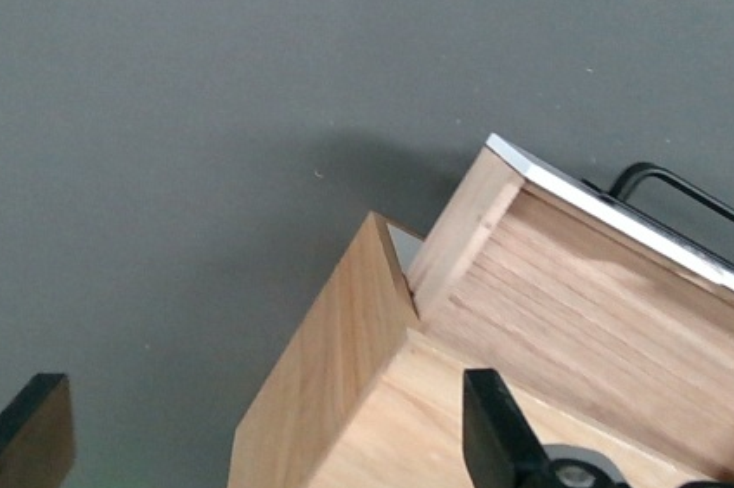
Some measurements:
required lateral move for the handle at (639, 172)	Right
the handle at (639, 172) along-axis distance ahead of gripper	25.1 centimetres
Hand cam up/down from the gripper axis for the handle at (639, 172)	Up
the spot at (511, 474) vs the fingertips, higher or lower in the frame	Lower
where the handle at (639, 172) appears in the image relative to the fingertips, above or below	Above
